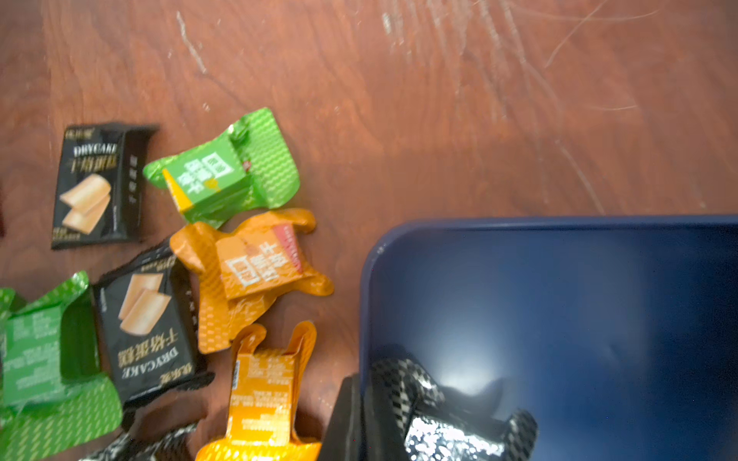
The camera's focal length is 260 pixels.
Compute the depth of pixel (x=217, y=435) in camera coordinates.
Around 14.9 cm

Kindly provide the distance between pixel (x=542, y=75) and pixel (x=204, y=322).
Around 27.9 cm

Is pixel (x=555, y=367) less than 40 cm from the camera? Answer yes or no.
Yes

Which has the lower depth value, pixel (x=204, y=322) or pixel (x=551, y=163)?
Pixel (x=204, y=322)

Which is nearer in depth, pixel (x=260, y=441) or pixel (x=542, y=75)?
Pixel (x=260, y=441)

Estimate how far from the lens pixel (x=353, y=221) is.
Around 17.1 cm

